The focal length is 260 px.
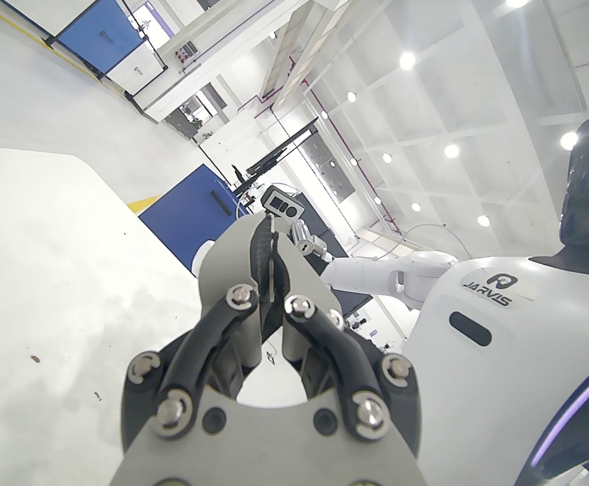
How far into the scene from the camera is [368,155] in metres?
6.62

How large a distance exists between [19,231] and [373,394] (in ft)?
1.60

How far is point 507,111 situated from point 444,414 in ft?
13.55

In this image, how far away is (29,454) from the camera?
18.6 centimetres

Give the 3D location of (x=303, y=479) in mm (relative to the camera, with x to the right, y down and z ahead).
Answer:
(2, 48, 52)

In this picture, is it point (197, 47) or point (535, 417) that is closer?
point (535, 417)

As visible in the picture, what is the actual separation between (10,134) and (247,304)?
7.114ft

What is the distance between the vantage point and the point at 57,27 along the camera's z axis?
2649 millimetres

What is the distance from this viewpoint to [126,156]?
9.423 feet

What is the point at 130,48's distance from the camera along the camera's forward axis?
3789 mm

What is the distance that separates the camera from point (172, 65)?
460.8 centimetres

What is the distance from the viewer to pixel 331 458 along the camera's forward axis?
2.21 inches

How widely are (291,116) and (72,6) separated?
201.89 inches

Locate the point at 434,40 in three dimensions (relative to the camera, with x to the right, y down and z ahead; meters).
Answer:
(1.861, -2.682, 3.388)

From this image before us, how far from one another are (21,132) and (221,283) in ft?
7.43

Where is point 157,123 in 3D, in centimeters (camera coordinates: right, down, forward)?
(-298.3, -261.8, 534.2)

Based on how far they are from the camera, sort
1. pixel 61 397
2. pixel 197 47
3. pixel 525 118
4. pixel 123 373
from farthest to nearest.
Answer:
pixel 197 47 > pixel 525 118 > pixel 123 373 > pixel 61 397

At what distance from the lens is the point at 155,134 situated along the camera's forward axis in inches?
193.14

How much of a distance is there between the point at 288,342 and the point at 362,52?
589.0 centimetres

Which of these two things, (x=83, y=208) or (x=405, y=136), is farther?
(x=405, y=136)

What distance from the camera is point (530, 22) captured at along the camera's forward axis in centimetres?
234.4

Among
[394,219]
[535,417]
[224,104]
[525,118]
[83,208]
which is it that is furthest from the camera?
[394,219]

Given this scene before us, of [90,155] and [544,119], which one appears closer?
[90,155]
